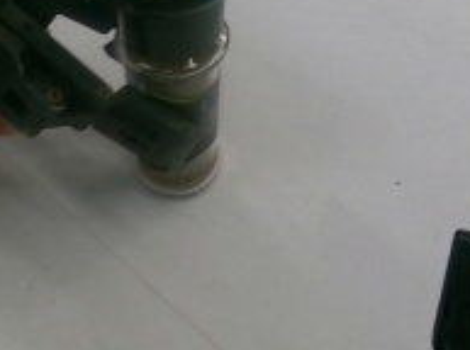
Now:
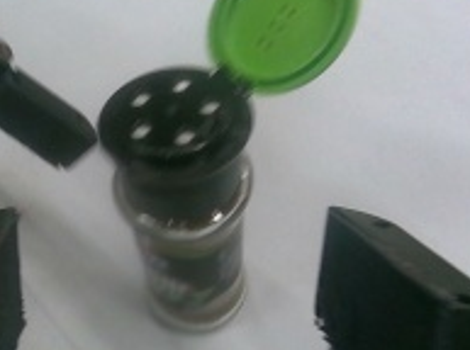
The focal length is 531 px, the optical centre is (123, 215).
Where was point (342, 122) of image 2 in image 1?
[296, 38]
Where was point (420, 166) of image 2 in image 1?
[361, 70]
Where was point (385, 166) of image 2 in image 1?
[333, 71]
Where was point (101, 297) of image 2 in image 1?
[92, 177]
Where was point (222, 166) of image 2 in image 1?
[208, 0]
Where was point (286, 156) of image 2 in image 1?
[249, 65]
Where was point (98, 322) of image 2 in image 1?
[90, 195]
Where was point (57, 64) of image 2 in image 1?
out of view
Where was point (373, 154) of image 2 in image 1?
[323, 62]
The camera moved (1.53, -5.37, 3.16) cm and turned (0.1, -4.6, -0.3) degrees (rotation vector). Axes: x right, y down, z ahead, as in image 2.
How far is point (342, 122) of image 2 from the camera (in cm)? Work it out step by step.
In image 1: (296, 38)
Lens distortion: small
Corrected for the turn = (296, 38) rotated by (-0.1, 4.6, 0.3) degrees = (345, 35)
Shift in y = 35 - 122 = -87 px
Pixels from centre = 35 - 215 = -180 px
Depth = (focal length × move down - pixels from centre × move ahead) / shift = (531 × (-5.37) - (-180) × 3.16) / (-87) = (-2851.47 - (-568.8)) / (-87) = -2282.67 / (-87) = 26.2 cm
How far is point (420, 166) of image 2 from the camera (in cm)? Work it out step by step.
In image 1: (361, 70)
Lens distortion: small
Corrected for the turn = (361, 70) rotated by (-0.1, 4.6, 0.3) degrees = (415, 67)
Shift in y = 67 - 166 = -99 px
Pixels from centre = 67 - 215 = -148 px
Depth = (focal length × move down - pixels from centre × move ahead) / shift = (531 × (-5.37) - (-148) × 3.16) / (-99) = (-2851.47 - (-467.68)) / (-99) = -2383.79 / (-99) = 24.1 cm
